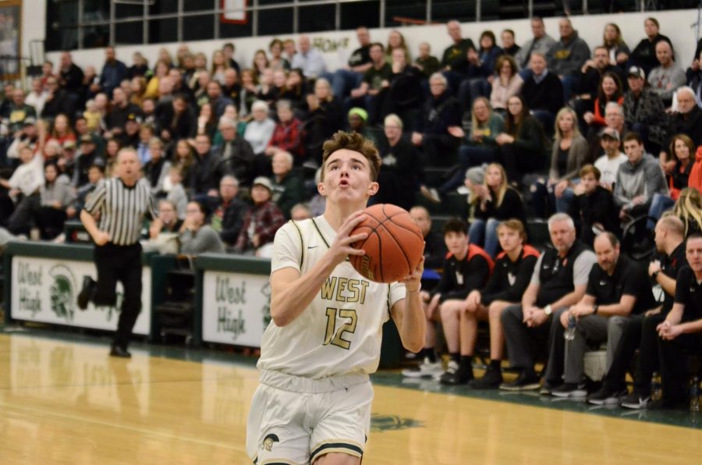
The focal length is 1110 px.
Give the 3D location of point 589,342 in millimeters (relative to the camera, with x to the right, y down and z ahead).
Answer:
(2105, 968, 9789)

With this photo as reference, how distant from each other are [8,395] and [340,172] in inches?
231

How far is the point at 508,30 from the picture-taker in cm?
1540

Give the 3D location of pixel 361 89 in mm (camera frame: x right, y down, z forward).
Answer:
(156, -2121, 16422)

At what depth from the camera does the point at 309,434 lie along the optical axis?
4.27 m

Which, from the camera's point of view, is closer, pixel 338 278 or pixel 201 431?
pixel 338 278

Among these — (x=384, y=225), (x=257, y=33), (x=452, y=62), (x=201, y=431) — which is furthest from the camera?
(x=257, y=33)

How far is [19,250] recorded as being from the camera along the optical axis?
14.5 meters

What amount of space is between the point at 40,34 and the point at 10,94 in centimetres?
284

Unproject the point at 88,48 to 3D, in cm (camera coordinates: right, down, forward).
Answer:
(-564, -395, 2380)

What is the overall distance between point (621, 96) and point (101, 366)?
22.1 feet

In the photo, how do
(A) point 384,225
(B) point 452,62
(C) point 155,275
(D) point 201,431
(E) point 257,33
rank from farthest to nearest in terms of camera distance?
(E) point 257,33, (B) point 452,62, (C) point 155,275, (D) point 201,431, (A) point 384,225

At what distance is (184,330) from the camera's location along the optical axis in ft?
42.7

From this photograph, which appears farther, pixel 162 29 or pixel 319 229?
pixel 162 29

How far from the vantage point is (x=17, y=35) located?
25453mm

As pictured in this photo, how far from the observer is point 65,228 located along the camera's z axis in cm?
1520

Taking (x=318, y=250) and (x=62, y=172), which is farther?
(x=62, y=172)

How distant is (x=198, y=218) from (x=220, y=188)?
1.97 metres

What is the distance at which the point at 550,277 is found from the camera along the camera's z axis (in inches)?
405

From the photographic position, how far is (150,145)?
17.4 m

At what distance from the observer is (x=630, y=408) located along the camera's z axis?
30.3 ft

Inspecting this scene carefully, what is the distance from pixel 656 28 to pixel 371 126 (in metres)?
4.16

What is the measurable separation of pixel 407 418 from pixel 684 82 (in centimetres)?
667
